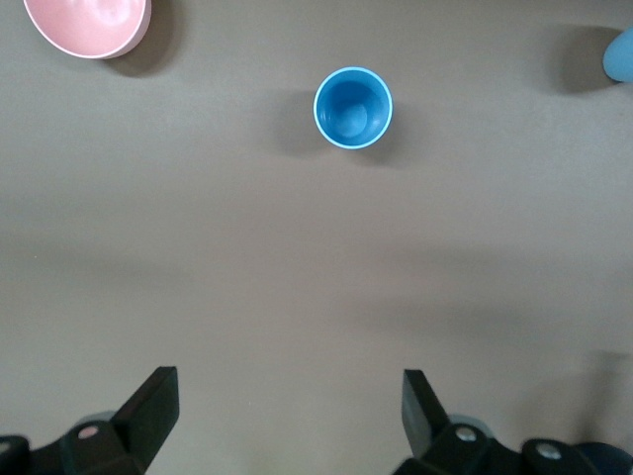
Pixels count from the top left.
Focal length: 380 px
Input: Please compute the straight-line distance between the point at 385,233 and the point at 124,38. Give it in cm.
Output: 40.2 cm
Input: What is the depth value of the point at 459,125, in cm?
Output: 48.2 cm
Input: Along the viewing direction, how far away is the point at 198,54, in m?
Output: 0.471 m
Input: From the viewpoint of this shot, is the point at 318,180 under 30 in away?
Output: yes
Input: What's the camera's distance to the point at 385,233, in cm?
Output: 51.4 cm
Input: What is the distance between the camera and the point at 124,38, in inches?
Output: 17.9 in
